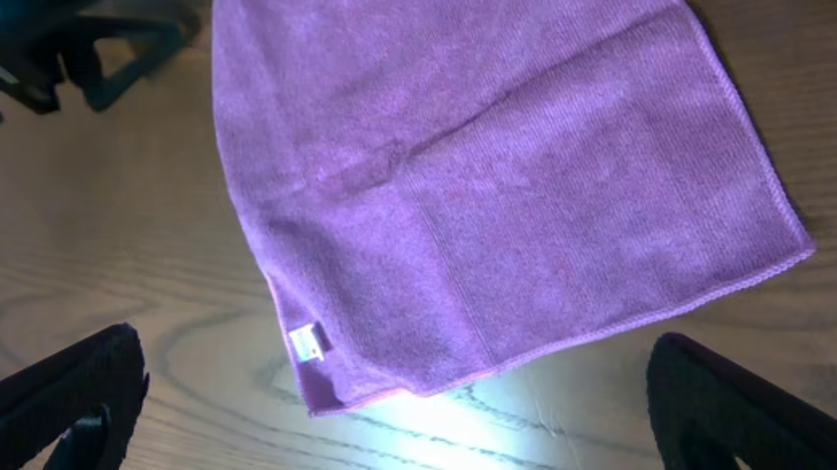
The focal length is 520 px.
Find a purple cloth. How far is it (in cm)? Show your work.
Pixel: (509, 195)
Endpoints: (235, 208), (706, 39)
Size in the image = sqrt((706 - 235)^2 + (208 - 39)^2) = 500 px
True size ≈ 29.2 cm
Depth = focal length * true size / size in the image = 520 * 29.2 / 500 = 30.4 cm
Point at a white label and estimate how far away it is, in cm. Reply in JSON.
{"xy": [305, 335], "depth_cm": 33.8}
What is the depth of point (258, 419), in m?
0.36
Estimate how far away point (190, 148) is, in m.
0.38
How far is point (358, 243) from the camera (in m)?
0.33
